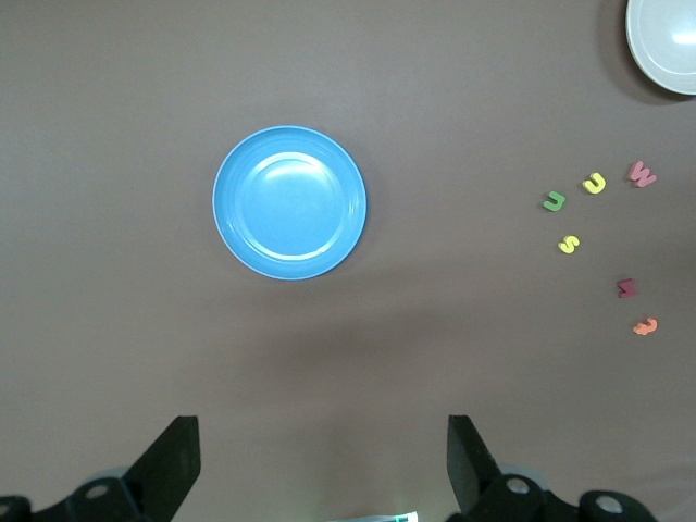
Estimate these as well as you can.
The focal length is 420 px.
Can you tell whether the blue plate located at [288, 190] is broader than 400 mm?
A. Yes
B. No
B
